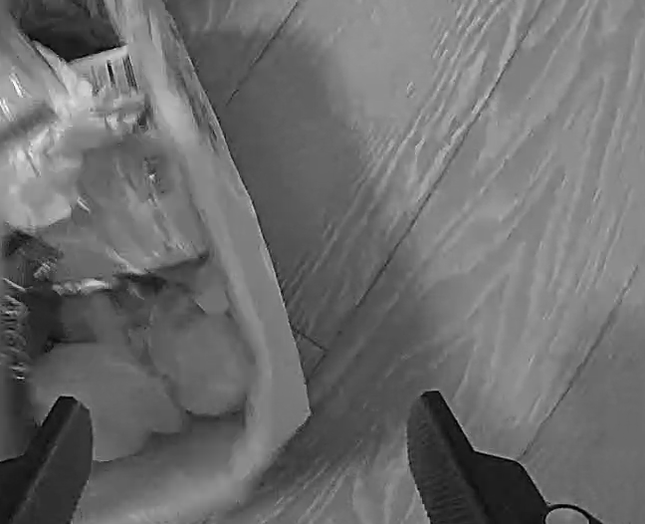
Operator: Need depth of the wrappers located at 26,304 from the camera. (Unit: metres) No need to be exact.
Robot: 0.30
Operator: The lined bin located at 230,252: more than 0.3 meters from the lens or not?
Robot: nope
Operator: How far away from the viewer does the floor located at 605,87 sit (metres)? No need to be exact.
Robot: 0.36
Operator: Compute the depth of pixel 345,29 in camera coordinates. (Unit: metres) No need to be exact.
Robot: 0.38
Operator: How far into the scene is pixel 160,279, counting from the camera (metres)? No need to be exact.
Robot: 0.32
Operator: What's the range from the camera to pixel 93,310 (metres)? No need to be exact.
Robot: 0.32
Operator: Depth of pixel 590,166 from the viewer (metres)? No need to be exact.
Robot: 0.36
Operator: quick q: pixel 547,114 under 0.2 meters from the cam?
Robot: nope
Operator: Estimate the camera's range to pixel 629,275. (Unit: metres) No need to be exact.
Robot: 0.36
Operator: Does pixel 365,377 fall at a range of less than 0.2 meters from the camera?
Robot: nope
